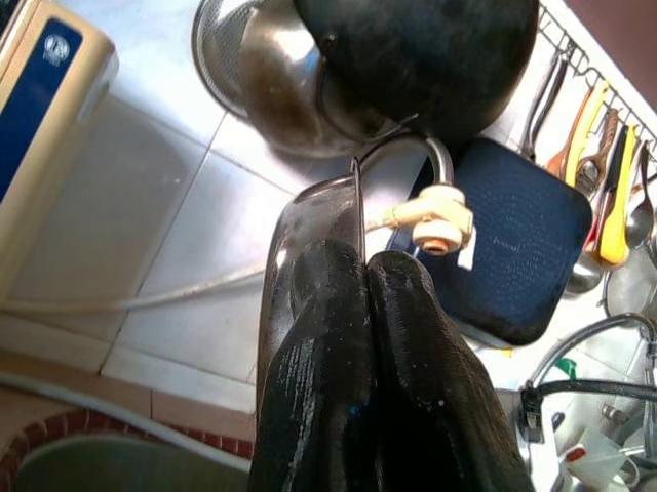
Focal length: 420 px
By how much does the camera's distance to the surface at 616,347 exceed its distance to the surface at 229,268? (Unit: inches) Reply in plain English. The difference in camera distance, the surface at 616,347 minus the surface at 229,268, is 12.4 inches.
By how much does the camera's distance to the surface at 614,113 exceed its distance to the surface at 473,38? (Unit: inches) Reply in plain English. The difference in camera distance, the surface at 614,113 minus the surface at 473,38, is 12.5 inches.
By how much does the camera's distance to the surface at 125,391 exceed its distance to the surface at 22,153? (Unit: inches) Reply in plain English. The difference in camera distance, the surface at 125,391 minus the surface at 22,153, is 7.5 inches.
